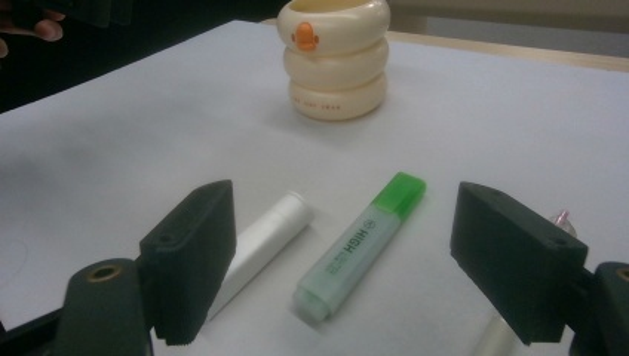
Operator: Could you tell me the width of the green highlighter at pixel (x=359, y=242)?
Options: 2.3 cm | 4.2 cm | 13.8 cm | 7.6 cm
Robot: 2.3 cm
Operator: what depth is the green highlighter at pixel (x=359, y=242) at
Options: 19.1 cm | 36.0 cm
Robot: 19.1 cm
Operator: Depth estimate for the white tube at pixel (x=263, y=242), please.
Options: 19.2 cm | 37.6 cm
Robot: 19.2 cm
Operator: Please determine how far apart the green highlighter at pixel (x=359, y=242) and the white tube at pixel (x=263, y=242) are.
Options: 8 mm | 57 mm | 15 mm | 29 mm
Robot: 57 mm
